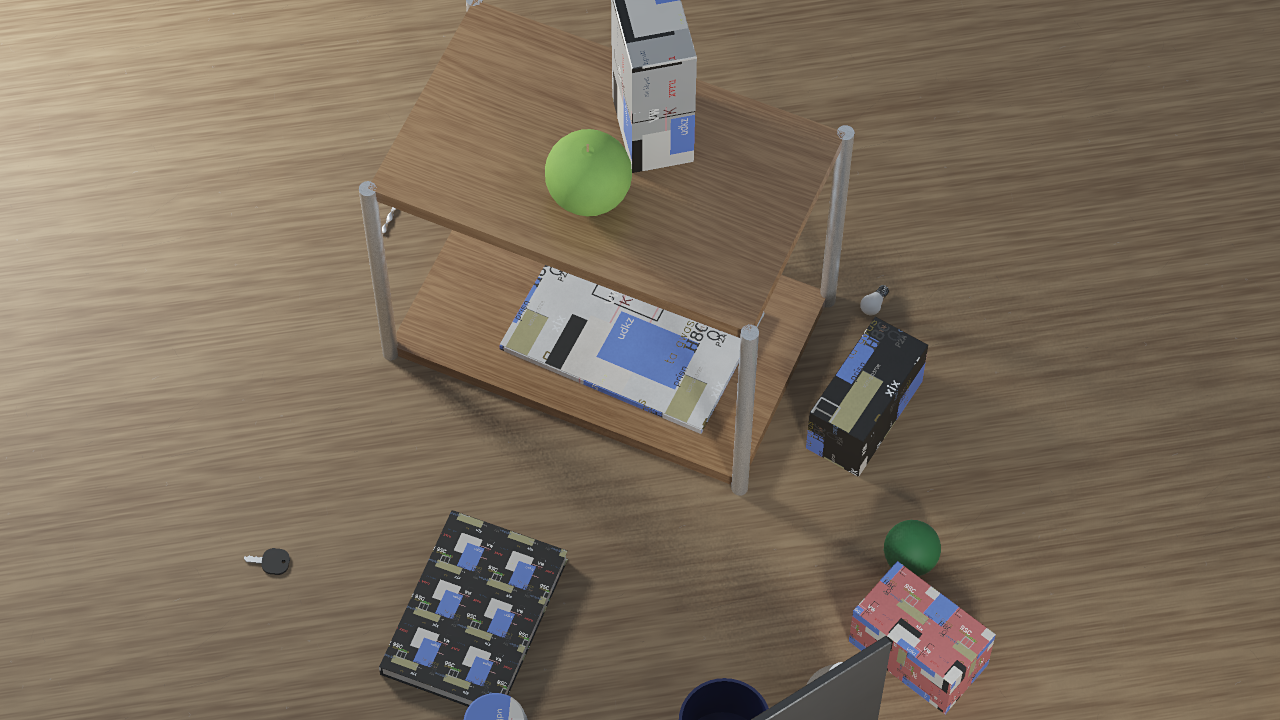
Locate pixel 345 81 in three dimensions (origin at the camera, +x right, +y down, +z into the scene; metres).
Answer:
(-0.320, -0.303, 3.380)

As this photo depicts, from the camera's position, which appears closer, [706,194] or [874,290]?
[706,194]

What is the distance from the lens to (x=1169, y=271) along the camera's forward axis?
10.714 feet

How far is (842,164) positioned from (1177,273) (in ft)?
1.521

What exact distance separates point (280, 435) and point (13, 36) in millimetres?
588

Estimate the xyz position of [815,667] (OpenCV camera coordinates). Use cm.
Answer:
(17.2, 30.2, 304.7)

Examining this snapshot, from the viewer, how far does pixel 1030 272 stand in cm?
326.5

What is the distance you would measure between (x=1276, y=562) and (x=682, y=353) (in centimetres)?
63.3

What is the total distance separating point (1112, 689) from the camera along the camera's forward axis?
9.960ft

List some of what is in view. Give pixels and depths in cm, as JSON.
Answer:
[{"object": "ball", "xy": [913, 546], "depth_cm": 305.0}]

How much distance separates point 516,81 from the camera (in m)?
2.996

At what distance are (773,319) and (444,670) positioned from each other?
51.4cm

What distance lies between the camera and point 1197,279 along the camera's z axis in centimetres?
326.1

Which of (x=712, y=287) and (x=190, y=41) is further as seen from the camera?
(x=190, y=41)

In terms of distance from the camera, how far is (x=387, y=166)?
2949 millimetres

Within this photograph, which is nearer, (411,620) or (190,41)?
(411,620)

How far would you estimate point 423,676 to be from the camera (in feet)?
9.908

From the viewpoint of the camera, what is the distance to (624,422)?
315.8cm
